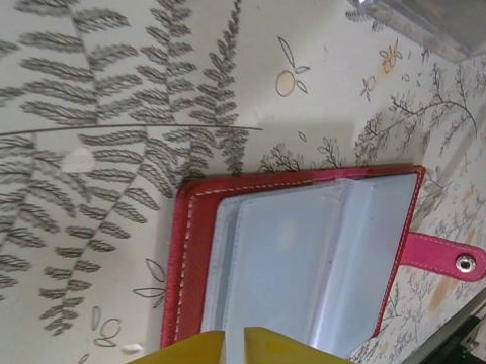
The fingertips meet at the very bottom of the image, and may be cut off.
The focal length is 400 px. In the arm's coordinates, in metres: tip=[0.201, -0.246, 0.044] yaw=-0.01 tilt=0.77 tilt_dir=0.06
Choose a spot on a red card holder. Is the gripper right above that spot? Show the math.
Red card holder: pixel (460, 261)
Where the gripper would land: (174, 302)
Gap right in the image ≈ 0.173 m
Gap up in the image ≈ -0.050 m (measured parallel to the ground, though from here the point appears above the landing spot)
Image right, in the arm's axes = (cos(yaw), sin(yaw)) = (cos(-0.01), sin(-0.01)) = (1.000, -0.010)
Image up, in the arm's axes = (-sin(yaw), cos(yaw)) = (0.010, 1.000)
Move = gap right * image right + gap up * image up = 0.173 * (1.000, -0.010) + (-0.050) * (0.010, 1.000) = (0.172, -0.052) m
New position = tip + move = (0.201, -0.246) + (0.172, -0.052) = (0.373, -0.298) m
Distance to move = sqrt(0.172^2 + (-0.052)^2) = 0.180 m
Lined up (within 0.02 m)? 0.180 >= 0.02, so no
